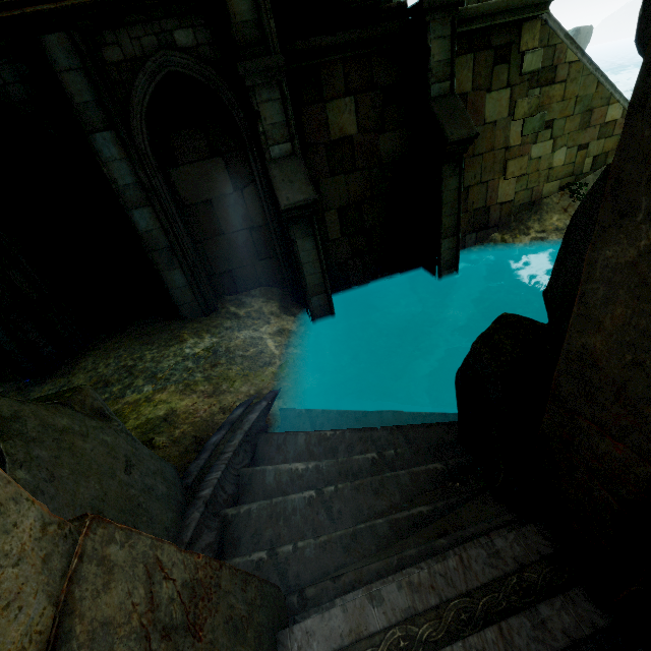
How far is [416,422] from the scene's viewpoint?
4828 millimetres

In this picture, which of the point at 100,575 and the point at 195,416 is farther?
the point at 195,416

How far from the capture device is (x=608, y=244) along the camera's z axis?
1.13 metres

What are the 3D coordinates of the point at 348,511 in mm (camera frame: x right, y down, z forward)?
(222, 1800, 3156)

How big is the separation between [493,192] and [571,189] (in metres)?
2.43

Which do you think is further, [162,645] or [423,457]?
[423,457]

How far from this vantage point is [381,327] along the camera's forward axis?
7.78 metres

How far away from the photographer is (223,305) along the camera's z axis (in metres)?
7.81

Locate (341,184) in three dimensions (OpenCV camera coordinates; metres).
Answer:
(0.35, -3.11, 7.19)

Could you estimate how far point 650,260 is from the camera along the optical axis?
1024 mm

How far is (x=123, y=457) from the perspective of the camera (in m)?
2.83

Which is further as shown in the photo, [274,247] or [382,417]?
[274,247]

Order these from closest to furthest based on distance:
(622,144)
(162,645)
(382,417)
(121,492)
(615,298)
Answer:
(622,144), (615,298), (162,645), (121,492), (382,417)

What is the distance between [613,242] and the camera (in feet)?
3.65

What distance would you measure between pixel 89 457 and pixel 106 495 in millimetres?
334

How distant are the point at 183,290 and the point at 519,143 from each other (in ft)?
28.8

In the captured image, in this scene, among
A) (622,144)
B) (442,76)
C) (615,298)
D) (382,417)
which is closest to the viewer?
(622,144)

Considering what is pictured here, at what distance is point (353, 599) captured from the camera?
1.84 m

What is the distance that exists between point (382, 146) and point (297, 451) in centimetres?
634

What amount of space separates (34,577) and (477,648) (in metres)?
1.91

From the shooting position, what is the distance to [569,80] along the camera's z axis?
7617 mm

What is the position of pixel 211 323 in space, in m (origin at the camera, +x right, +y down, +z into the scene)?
(-2.56, -0.03, 7.29)

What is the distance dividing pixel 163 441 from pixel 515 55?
1014cm
